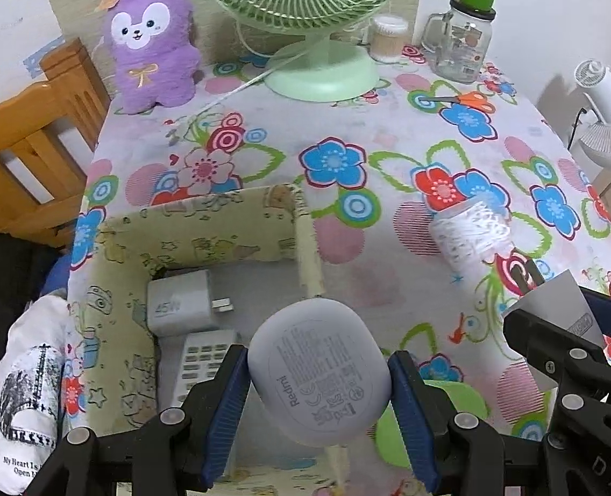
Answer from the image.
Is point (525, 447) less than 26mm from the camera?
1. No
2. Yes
1

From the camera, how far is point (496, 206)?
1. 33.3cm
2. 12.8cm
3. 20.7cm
1

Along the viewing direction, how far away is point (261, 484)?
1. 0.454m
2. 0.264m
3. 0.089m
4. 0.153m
4

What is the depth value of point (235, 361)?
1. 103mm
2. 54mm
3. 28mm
1

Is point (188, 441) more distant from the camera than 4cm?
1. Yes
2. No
1

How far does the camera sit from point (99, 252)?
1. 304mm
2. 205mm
2

